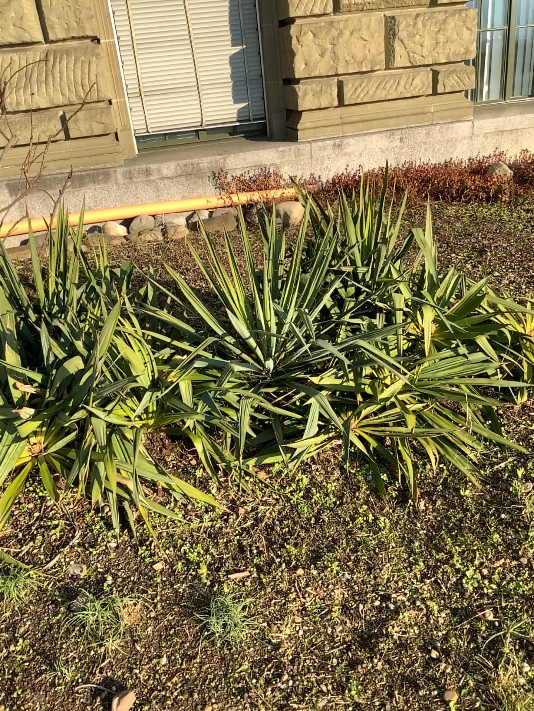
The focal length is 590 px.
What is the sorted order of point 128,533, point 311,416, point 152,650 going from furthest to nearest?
point 311,416 > point 128,533 > point 152,650

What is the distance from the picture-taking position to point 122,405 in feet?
6.64

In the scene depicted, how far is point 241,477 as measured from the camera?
2.13m

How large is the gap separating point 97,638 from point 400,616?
0.82 metres

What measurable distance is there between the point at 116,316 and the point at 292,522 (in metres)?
0.93

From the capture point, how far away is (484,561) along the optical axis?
1.79m

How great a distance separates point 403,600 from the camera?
1.68 metres

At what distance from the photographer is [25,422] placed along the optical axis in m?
2.00

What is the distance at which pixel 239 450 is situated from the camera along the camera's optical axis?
2.19 meters

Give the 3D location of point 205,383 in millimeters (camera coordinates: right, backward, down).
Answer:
(-220, -2170, 131)

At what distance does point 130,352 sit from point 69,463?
441 mm

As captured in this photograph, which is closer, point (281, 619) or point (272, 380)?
point (281, 619)

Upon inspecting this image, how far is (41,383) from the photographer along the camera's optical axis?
2066 mm

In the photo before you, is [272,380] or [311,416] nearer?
[311,416]

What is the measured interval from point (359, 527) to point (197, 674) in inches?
27.2

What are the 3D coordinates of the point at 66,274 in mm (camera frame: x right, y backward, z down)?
(-748, -2219, -274)

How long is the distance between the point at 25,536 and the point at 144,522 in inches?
14.8

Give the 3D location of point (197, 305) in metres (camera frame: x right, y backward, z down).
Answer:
(-0.24, -2.07, -0.15)

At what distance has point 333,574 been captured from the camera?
176 centimetres

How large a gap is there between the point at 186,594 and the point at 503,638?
0.87m

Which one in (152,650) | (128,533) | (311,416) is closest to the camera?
(152,650)

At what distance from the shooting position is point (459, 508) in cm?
198

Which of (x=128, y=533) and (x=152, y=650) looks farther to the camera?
(x=128, y=533)
